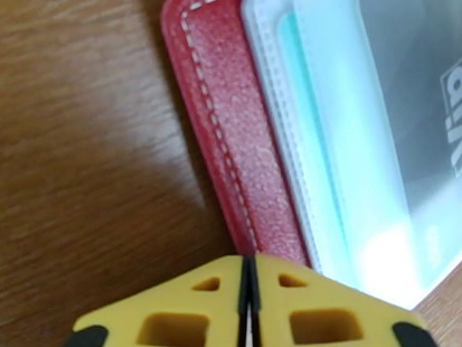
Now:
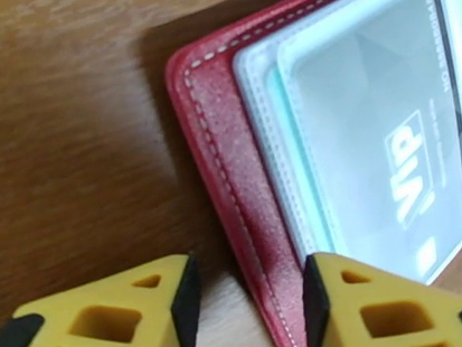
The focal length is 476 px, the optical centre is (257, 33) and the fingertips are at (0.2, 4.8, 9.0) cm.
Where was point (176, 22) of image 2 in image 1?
out of view
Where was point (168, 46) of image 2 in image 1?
out of view
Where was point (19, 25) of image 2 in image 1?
out of view
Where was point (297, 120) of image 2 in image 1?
[310, 73]
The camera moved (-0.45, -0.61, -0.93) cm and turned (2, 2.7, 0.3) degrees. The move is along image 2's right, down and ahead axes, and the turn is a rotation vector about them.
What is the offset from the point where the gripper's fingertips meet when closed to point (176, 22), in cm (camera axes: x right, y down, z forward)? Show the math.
Same point in image 1: out of view, so can't triangulate
Estimated depth ≈ 8.8 cm
Right of the camera = (x − centre x) × depth ÷ focal length = (176 − 257) × 8.8 ÷ 476 = -1.5 cm
Down from the camera = (y − centre y) × depth ÷ focal length = (22 − 33) × 8.8 ÷ 476 = -0.2 cm
From the fingertips = (right, down, depth) − fingertips = (-1.5, -0.2, 8.8) − (0.2, 4.8, 9.0) = (-1.7, -5.0, -0.2) cm
If I closed now, would that point be between the fingertips? no
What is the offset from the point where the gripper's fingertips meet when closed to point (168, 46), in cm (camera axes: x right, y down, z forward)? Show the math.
Same point in image 1: out of view, so can't triangulate
Estimated depth ≈ 8.7 cm
Right of the camera = (x − centre x) × depth ÷ focal length = (168 − 257) × 8.7 ÷ 476 = -1.6 cm
Down from the camera = (y − centre y) × depth ÷ focal length = (46 − 33) × 8.7 ÷ 476 = 0.2 cm
From the fingertips = (right, down, depth) − fingertips = (-1.6, 0.2, 8.7) − (0.2, 4.8, 9.0) = (-1.8, -4.6, -0.3) cm
If I closed now, would that point be between the fingertips? no
